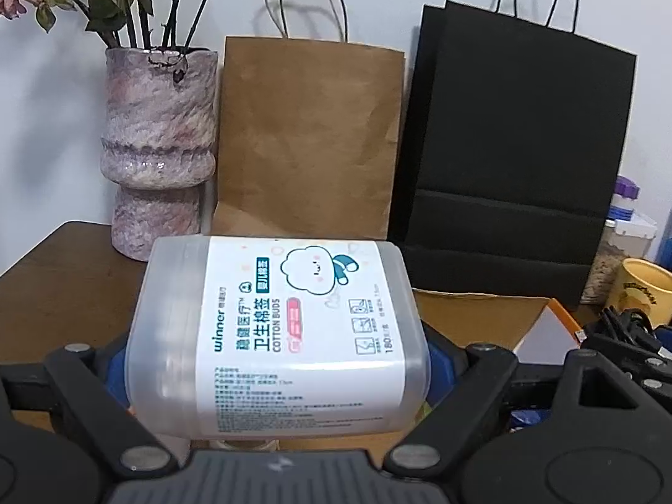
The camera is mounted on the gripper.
| width of the white label located at [300, 342] in scene (m) | 0.05 |
| depth at the white label located at [300, 342] (m) | 0.12 |
| the brown paper bag located at [307, 111] camera depth (m) | 0.50 |
